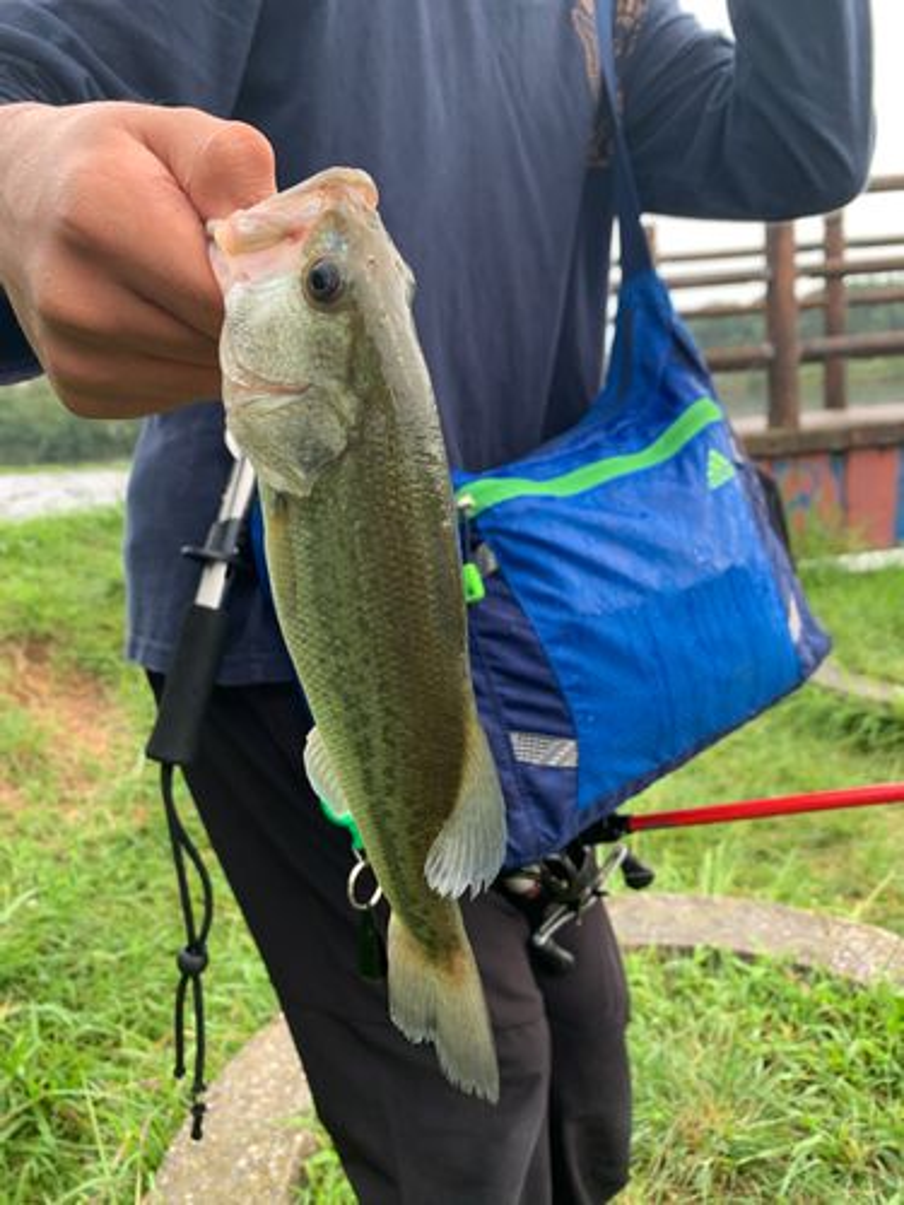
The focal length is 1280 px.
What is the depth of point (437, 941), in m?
0.707
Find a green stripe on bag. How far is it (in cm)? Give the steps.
Location: (599, 468)
Edge pixels: (468, 507), (721, 418)
Apparent span = sqrt((721 - 468)**2 + (507 - 418)**2) = 268 px
True span ~ 18.2 cm
Depth = focal length * true span / apparent span = 1280 * 18.2 / 268 = 86.9 cm
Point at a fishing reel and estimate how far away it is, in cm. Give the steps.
Location: (567, 895)
Edge pixels: (531, 924), (625, 847)
Apparent span = sqrt((625 - 531)**2 + (924 - 847)**2) = 122 px
True span ~ 8.5 cm
Depth = focal length * true span / apparent span = 1280 * 8.5 / 122 = 89.2 cm
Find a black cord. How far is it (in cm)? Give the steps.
Location: (194, 945)
Edge pixels: (169, 762), (198, 1138)
Apparent span = sqrt((198 - 169)**2 + (1138 - 762)**2) = 377 px
True span ~ 25.3 cm
Depth = focal length * true span / apparent span = 1280 * 25.3 / 377 = 85.9 cm
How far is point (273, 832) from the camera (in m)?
0.831
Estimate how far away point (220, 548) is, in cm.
77.2
